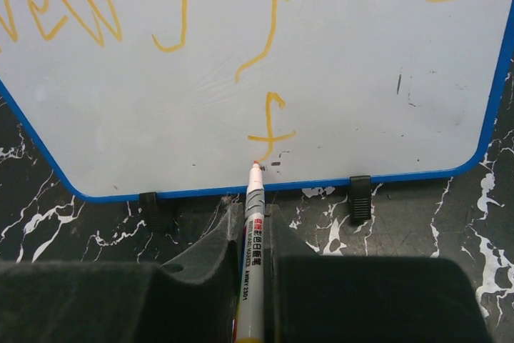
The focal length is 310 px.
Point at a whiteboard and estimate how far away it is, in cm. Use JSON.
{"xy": [160, 91], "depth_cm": 18.2}
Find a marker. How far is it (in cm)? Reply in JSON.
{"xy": [253, 226], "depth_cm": 11.8}
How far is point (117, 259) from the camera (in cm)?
25.0
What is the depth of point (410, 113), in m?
0.181
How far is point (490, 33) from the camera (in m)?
0.153
